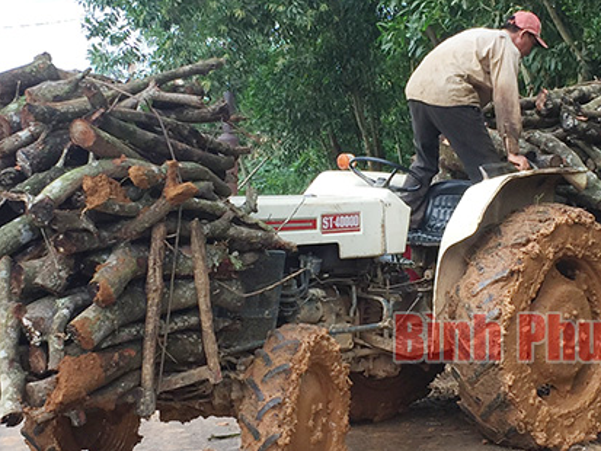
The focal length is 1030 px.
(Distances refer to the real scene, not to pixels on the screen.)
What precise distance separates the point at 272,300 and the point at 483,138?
6.34 ft

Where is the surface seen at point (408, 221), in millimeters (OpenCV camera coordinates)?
(696, -23, 6657)

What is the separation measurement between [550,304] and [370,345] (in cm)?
118

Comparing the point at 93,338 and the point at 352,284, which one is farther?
the point at 352,284

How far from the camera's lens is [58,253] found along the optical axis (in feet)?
15.7

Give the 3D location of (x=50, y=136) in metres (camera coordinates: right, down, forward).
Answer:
(-1.17, -0.42, 4.92)

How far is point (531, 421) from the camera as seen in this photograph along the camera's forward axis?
6.24m

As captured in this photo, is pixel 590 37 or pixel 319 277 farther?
pixel 590 37

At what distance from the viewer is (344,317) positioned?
6.55 m

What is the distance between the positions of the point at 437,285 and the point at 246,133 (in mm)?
1491

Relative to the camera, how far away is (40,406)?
4.67m

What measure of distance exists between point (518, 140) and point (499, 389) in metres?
1.61

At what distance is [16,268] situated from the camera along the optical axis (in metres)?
4.79

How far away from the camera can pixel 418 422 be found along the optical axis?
770 cm

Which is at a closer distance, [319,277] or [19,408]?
[19,408]

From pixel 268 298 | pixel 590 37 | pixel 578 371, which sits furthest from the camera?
pixel 590 37

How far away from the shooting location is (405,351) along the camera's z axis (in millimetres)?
6519

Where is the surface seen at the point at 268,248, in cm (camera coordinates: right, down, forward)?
(-17, 12, 560)

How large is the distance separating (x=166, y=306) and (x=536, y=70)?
9192mm

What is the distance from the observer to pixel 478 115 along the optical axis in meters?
6.70

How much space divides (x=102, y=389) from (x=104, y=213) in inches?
32.7

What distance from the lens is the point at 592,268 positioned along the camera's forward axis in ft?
22.1

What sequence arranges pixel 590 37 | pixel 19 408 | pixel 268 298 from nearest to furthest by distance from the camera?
pixel 19 408
pixel 268 298
pixel 590 37
